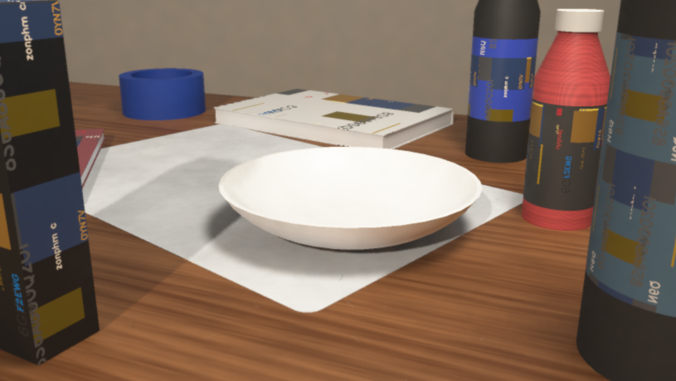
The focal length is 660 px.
does the bottle located at 566,125 exceed 100 cm in distance from the camera
Reply YES or NO. Answer: NO
What's the as-the-crow-flies distance from the spot at 639,178 to the bowl located at 350,195 in cm? Answer: roughly 27.8 cm
From the camera, how far is the book located at 336,118 in cm? Answer: roughly 72.8 cm
Measure how far the book located at 336,118 and the bottle located at 566,125 are from each other. [cm] Answer: roughly 32.5 cm
How far away does the spot at 649,38 sit from the point where this was shot in cm? Answer: roughly 25.4 cm
